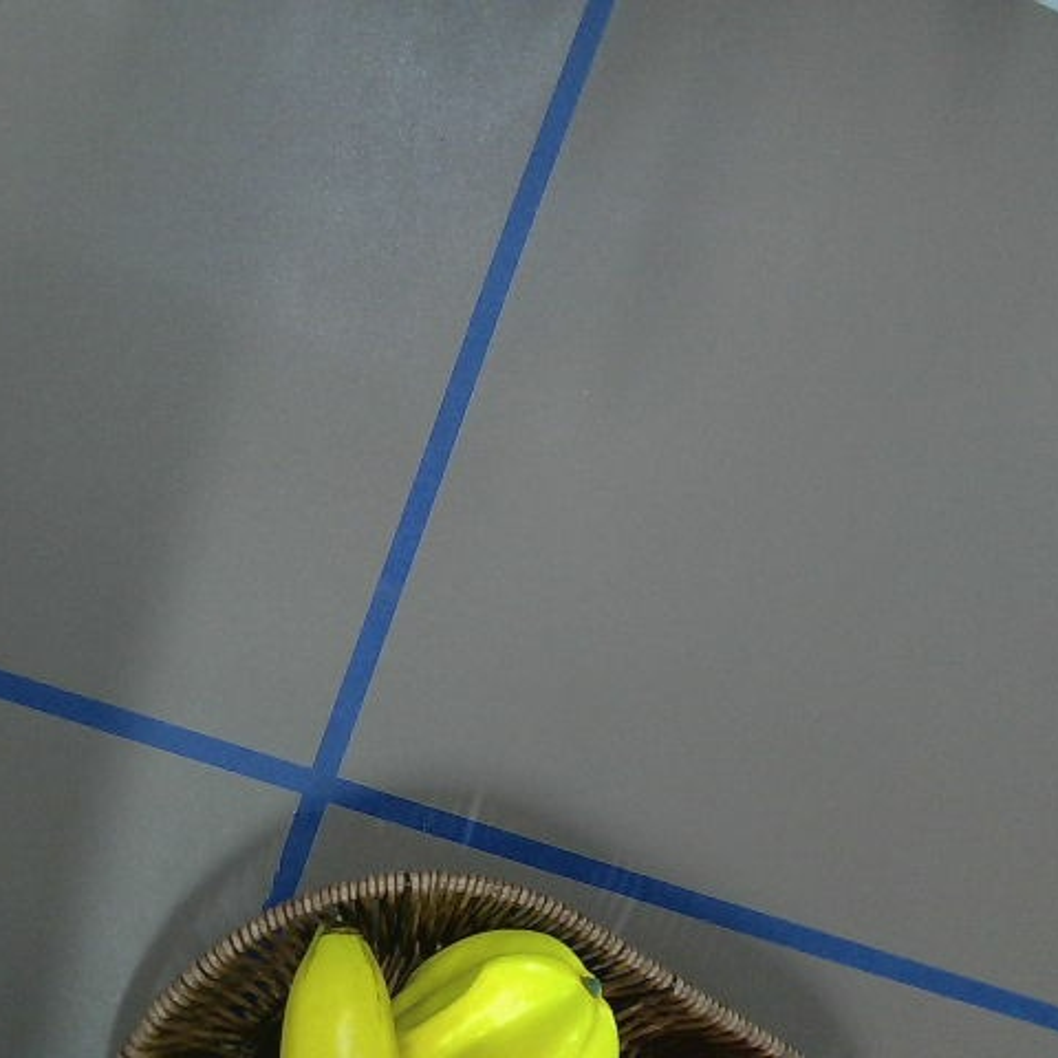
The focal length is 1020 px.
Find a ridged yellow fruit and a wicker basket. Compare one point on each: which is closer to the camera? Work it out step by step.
Ridged yellow fruit: pixel (338, 1015), depth: about 31.4 cm
Wicker basket: pixel (219, 1012), depth: about 35.9 cm
Depths: 31.4 < 35.9
Answer: ridged yellow fruit
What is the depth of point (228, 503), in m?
0.381
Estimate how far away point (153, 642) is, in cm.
37.7
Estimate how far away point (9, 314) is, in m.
0.371
